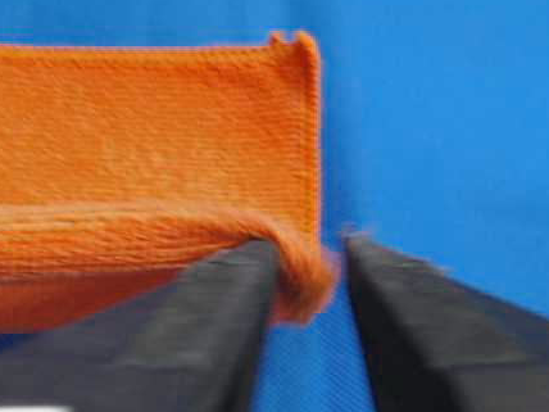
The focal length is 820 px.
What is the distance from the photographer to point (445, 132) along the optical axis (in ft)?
0.82

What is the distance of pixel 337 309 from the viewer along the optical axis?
0.733ft

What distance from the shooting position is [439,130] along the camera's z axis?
0.25m

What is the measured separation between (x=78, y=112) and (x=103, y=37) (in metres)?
0.03

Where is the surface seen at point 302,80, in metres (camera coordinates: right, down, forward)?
(0.008, -0.038, 0.245)

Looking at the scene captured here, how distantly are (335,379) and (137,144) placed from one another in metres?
0.09

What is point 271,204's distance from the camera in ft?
0.75

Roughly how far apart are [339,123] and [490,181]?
1.92 inches

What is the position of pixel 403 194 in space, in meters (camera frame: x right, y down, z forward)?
(0.038, -0.003, 0.241)

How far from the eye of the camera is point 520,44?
26.9 cm

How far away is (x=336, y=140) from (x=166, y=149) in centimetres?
5.2

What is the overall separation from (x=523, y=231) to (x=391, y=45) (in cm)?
7.3

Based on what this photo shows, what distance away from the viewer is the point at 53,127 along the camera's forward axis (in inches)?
9.08

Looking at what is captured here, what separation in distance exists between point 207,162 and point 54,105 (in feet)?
0.15

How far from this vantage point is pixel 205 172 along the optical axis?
0.752ft

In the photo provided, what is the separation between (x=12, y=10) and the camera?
0.832 feet

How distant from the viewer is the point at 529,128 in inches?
10.04

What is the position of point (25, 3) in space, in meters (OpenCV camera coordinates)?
(-0.077, -0.063, 0.255)
